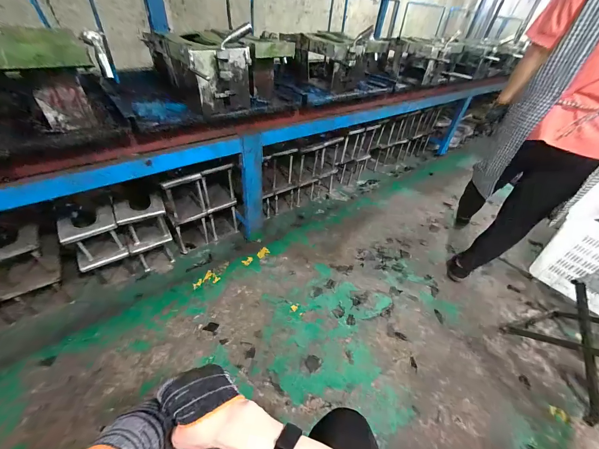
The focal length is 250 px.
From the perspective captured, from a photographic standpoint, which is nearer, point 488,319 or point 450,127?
point 488,319

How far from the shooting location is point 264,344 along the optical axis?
0.939 meters

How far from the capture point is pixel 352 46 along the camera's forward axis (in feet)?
3.461

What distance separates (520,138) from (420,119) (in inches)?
53.09

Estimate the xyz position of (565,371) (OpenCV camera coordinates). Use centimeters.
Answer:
(99.7, 55.0, 94.9)

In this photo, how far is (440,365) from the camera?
92.7 centimetres

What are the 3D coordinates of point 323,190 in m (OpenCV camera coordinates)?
(0.163, -0.233, 1.710)

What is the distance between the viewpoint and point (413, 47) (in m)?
1.394

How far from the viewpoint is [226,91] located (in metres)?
0.796

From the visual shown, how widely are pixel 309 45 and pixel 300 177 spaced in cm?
62.4

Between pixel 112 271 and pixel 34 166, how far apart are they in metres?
0.518

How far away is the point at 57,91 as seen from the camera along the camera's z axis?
562mm

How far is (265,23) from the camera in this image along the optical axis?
1.810m

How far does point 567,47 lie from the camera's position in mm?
778

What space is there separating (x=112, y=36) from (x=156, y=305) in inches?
55.00

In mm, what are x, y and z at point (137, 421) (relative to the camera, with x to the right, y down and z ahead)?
(-221, 269, 345)

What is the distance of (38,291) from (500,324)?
1800 mm

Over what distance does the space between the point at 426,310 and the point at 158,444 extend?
42.06 inches

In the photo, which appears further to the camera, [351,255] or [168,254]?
[351,255]

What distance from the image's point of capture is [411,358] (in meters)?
0.945

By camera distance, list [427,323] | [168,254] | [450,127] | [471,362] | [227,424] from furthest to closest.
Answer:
[450,127] > [168,254] > [427,323] > [471,362] > [227,424]

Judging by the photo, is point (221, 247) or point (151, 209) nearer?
point (151, 209)

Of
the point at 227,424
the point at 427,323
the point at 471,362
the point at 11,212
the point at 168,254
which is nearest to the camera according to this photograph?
the point at 227,424
